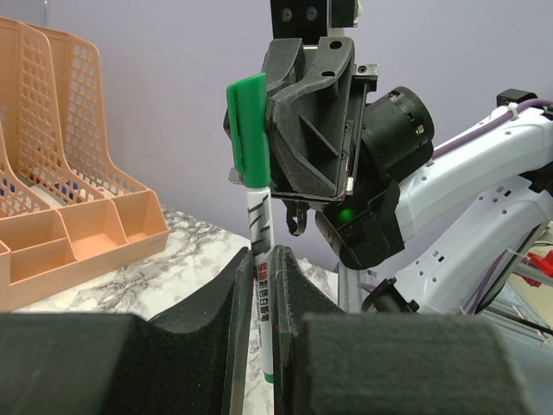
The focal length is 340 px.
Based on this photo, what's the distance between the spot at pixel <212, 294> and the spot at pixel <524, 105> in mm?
388 millimeters
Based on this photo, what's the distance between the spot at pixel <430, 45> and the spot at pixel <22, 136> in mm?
728 millimeters
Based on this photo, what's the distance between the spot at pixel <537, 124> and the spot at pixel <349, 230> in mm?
210 millimeters
